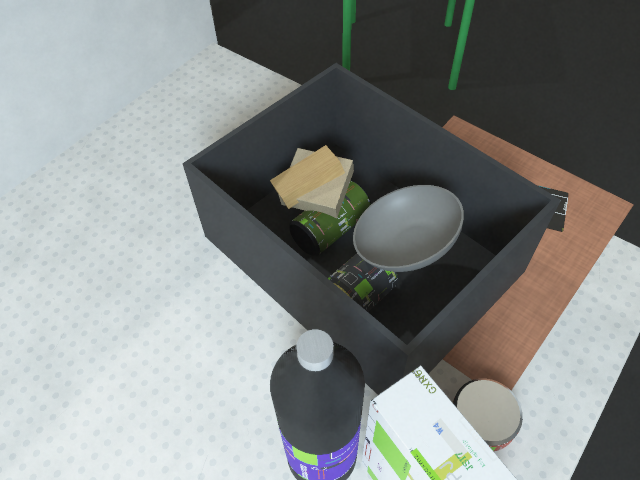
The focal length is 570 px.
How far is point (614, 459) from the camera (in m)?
1.297
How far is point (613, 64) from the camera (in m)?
2.105
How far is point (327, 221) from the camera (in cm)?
85.1
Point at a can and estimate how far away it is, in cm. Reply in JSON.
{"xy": [490, 411], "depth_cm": 70.9}
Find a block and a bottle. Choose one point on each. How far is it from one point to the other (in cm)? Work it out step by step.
Block: at (307, 175), depth: about 83.9 cm
Bottle: at (318, 407), depth: about 49.2 cm
Gap in the image plane: about 23.9 cm
Depth gap = 83.9 - 49.2 = 34.7 cm
Distance = sqrt(gap in the image plane^2 + depth gap^2) = sqrt(23.9^2 + 34.7^2) = 42.1 cm
